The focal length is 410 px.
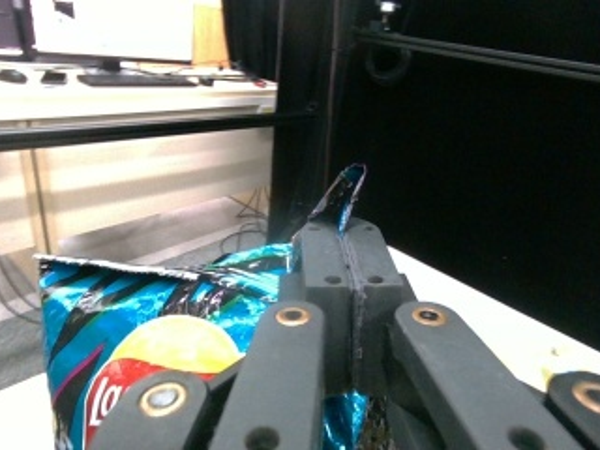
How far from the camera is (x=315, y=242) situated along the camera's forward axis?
10.3 centimetres

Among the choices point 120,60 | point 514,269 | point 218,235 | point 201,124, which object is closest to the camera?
point 201,124

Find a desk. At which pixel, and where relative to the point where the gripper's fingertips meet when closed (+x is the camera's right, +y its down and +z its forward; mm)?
(90, 96), offset (-687, -424, 1197)

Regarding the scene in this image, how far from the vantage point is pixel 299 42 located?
4.497 ft

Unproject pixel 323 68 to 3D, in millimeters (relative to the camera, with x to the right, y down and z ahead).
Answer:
(86, -573, 1489)

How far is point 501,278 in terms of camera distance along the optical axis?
56.69 inches

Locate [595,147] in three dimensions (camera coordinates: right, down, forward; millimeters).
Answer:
(846, -223, 1160)

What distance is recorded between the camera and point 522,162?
1303 millimetres

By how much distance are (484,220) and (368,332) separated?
149.2cm

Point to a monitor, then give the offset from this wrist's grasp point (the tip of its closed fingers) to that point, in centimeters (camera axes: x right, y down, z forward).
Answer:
(115, 29), offset (-75.4, -79.9, 151.6)

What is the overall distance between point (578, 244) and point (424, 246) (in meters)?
0.52

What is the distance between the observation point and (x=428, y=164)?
152.6cm

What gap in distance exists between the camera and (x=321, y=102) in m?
1.53

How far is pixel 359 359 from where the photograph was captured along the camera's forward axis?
84 millimetres

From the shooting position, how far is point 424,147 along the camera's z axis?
152.3 cm

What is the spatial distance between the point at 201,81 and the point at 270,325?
1879 millimetres

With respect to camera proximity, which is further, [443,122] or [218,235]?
[218,235]

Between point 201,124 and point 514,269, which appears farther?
point 514,269

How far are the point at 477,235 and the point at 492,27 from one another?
0.69 m
